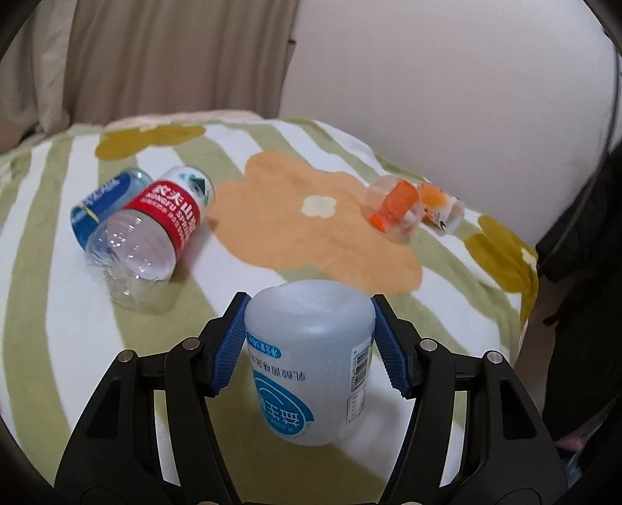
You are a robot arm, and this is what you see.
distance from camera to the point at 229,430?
0.092m
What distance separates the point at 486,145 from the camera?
0.450m
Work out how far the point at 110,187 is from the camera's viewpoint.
0.134m
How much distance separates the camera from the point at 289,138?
0.395m
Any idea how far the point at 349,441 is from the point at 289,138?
0.426m
